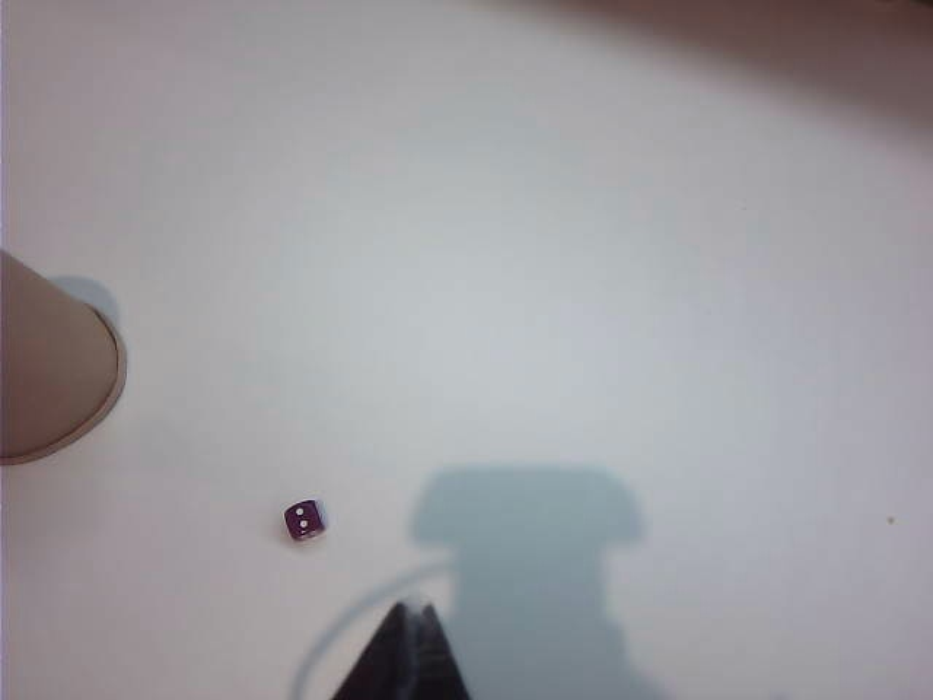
object width the dark purple dice	0.6 inches
the dark purple dice depth (from camera)	10.0 inches
